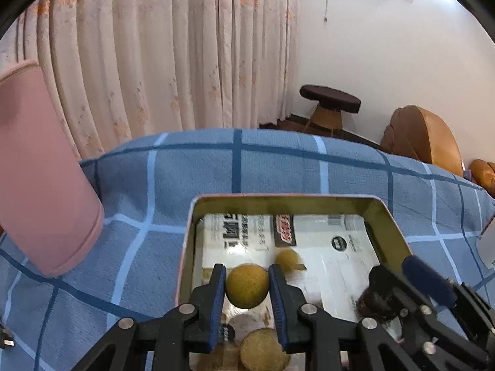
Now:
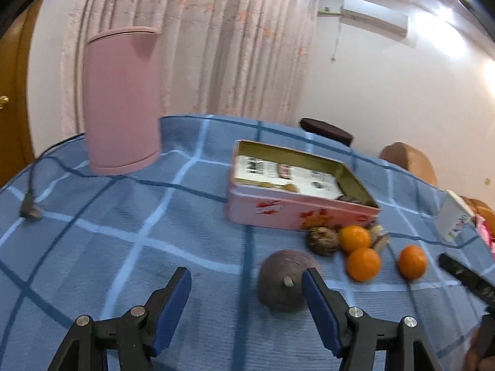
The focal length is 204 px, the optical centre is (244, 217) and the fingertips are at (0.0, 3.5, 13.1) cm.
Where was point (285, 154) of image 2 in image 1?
[283, 200]
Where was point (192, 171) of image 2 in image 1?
[137, 267]
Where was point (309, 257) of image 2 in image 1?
out of view
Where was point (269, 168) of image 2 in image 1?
[259, 229]
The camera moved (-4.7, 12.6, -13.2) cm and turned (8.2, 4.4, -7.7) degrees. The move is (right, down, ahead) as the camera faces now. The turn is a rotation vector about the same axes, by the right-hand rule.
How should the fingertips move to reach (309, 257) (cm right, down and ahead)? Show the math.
Same point in image 1: out of view, so can't triangulate
Depth ≈ 14.4 cm
Right of the camera ≈ 4.8 cm
Down from the camera ≈ 2.9 cm
Offset = (right, down, depth) - fingertips = (4.8, 2.9, 14.4) - (0.0, 3.5, 13.1) = (4.8, -0.6, 1.3) cm
Between the fingers? maybe
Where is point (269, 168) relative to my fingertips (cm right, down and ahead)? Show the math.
Same point in image 1: (259, 229)
Lens distortion: small
With the camera's turn undone = (259, 229) rotated by (-8.2, -4.4, 7.7) degrees = (240, 260)
Parallax in y = 260 - 168 = 92 px
Pixels from centre = 260 - 217 = 43 px
Depth = (focal length × move down - pixels from centre × move ahead) / parallax = (204 × 12.6 - 43 × (-13.2)) / 92 = (2570.4 - (-567.6)) / 92 = 3138 / 92 = 34.1 cm
Right of the camera ≈ 4.3 cm
Down from the camera ≈ -8.4 cm
Offset = (right, down, depth) - fingertips = (4.3, -8.4, 34.1) - (0.0, 3.5, 13.1) = (4.3, -11.9, 21.0) cm
Between the fingers? no
